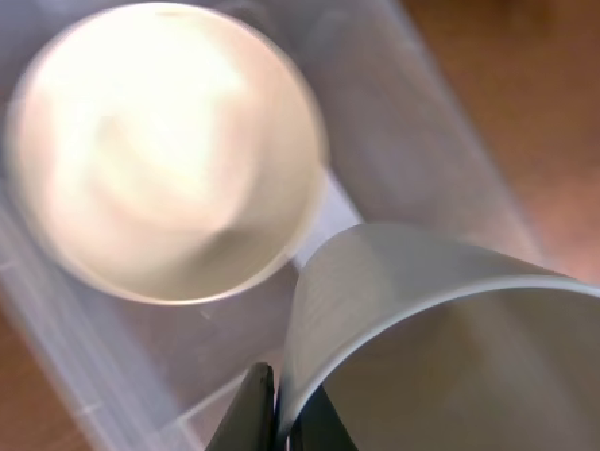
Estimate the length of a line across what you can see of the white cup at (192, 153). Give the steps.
Actual span ≈ 20.8 cm
Edge pixels: (7, 153), (325, 153)
Span in pixels = 325 - 7 = 318 px
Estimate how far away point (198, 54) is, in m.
0.326
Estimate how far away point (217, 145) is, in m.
0.350
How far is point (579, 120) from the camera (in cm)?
46.5
